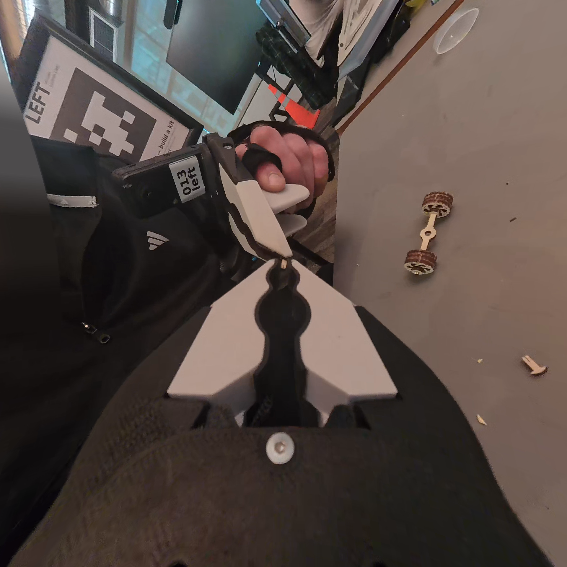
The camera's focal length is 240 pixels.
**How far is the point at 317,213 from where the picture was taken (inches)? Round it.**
78 in

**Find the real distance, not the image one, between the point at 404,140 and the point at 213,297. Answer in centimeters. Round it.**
31 cm

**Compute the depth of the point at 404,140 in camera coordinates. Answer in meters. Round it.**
0.30 m

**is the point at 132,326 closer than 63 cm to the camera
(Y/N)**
Y

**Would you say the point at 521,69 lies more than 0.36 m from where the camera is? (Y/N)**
N

